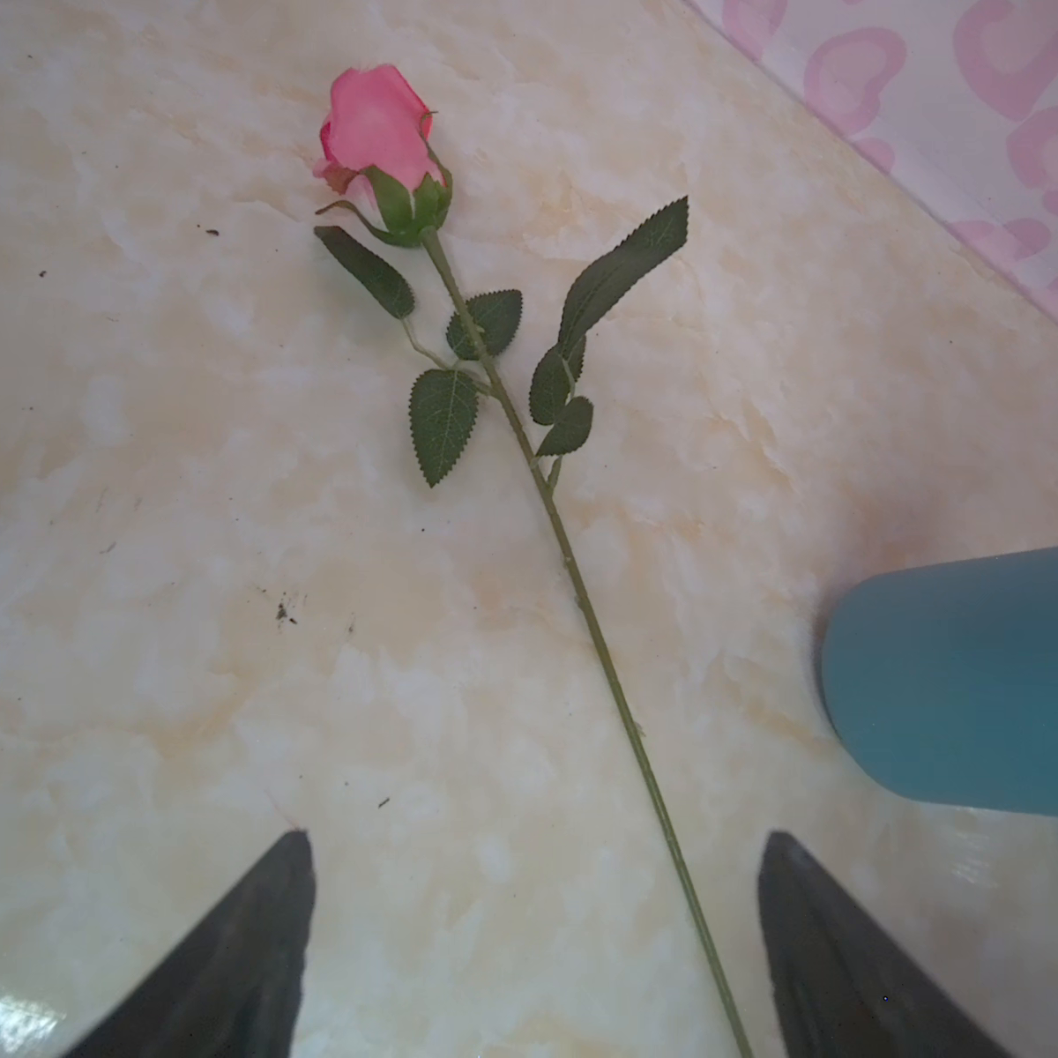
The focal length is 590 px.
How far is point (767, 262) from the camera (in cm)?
34.4
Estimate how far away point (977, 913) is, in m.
0.28
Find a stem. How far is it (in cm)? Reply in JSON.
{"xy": [432, 240], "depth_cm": 25.4}
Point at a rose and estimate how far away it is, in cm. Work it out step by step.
Position in the image: (373, 134)
Edges: (321, 143), (441, 163)
Size in pixels = √((441 - 321)² + (163 - 143)²) = 122 px
Physical size ≈ 4.6 cm
Depth = focal length × physical size / size in pixels = 590 × 4.6 / 122 = 22.2 cm
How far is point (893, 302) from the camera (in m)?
0.37
